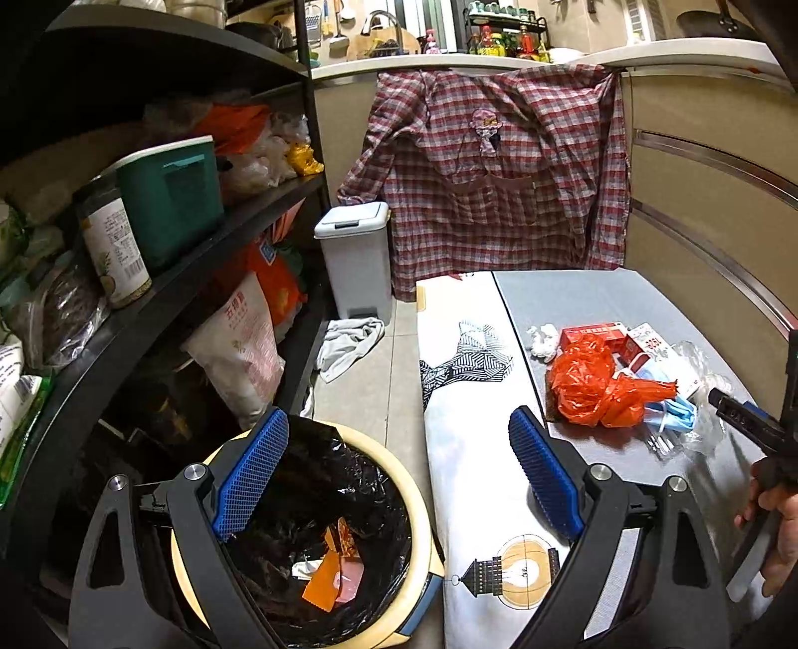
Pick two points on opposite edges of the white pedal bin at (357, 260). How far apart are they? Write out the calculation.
Real size ~ 17.8 cm
Edges: (326, 265), (389, 263)
Apparent size = sqrt((389 - 326)**2 + (265 - 263)**2) = 63 px
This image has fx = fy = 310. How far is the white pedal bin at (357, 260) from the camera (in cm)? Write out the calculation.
Distance = focal length * real size / apparent size = 310 * 17.8 / 63 = 87.6 cm
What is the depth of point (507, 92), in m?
0.626
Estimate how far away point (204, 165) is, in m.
0.351
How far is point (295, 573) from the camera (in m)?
0.352
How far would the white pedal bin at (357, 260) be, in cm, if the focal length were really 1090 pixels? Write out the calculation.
Distance = focal length * real size / apparent size = 1090 * 17.8 / 63 = 308.0 cm
